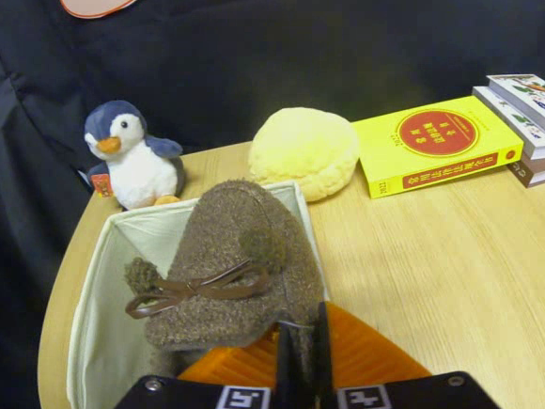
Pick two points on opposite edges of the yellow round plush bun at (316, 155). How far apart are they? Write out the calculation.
True size ≈ 14.9 cm
Endpoints: (257, 133), (354, 169)
Apparent size = √((354 - 257)² + (169 - 133)²) = 103 px
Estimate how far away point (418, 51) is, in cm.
58.9
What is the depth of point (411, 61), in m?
0.604
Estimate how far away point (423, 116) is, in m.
0.521
